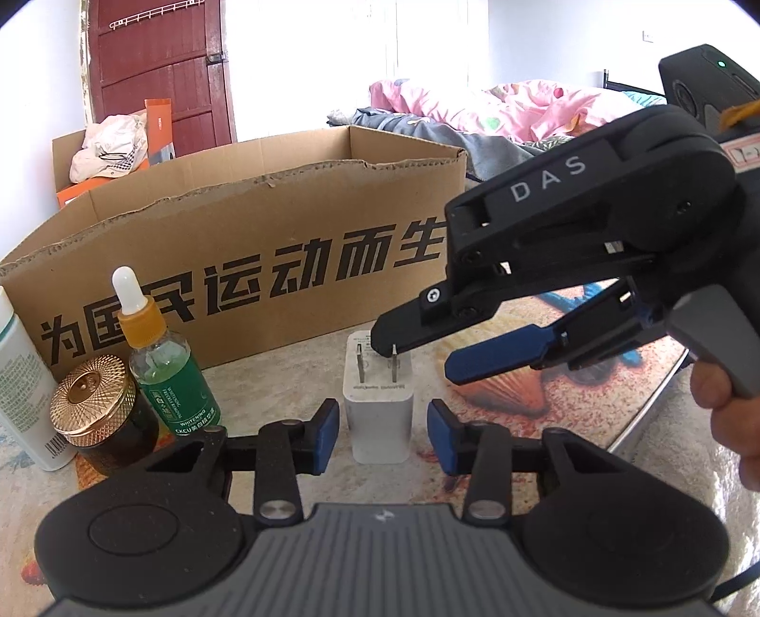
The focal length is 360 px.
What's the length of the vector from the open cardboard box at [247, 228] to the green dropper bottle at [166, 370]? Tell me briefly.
8.2 centimeters
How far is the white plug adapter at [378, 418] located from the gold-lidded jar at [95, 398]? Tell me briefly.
They're about 13.9 centimeters apart.
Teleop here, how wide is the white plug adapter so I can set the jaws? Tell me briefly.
Maybe 2.4 centimeters.
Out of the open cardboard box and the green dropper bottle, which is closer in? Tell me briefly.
The green dropper bottle.
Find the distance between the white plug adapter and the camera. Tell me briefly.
The depth is 12.4 centimeters.
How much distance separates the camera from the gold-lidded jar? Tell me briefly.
Its depth is about 12.9 centimeters.
